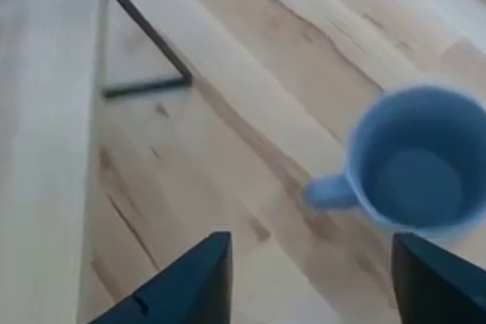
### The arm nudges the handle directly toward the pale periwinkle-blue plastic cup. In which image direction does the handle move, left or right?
right

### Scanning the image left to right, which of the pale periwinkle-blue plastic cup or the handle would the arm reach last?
the pale periwinkle-blue plastic cup

